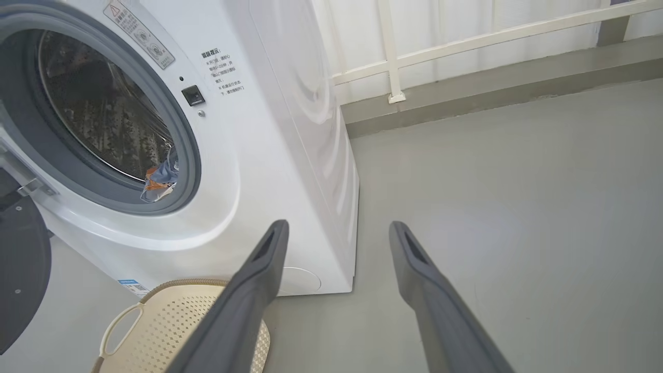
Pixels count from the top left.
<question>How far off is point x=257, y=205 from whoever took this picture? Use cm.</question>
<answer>36.7 centimetres.</answer>
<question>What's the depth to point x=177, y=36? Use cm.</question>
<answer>23.9 centimetres.</answer>
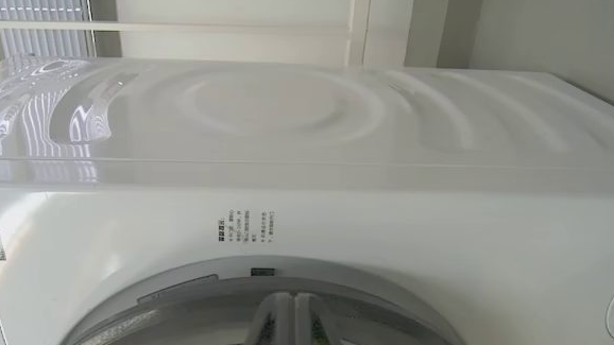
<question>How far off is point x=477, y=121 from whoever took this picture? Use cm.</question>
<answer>53.6 centimetres.</answer>
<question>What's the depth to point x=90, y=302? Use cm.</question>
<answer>41.0 centimetres.</answer>
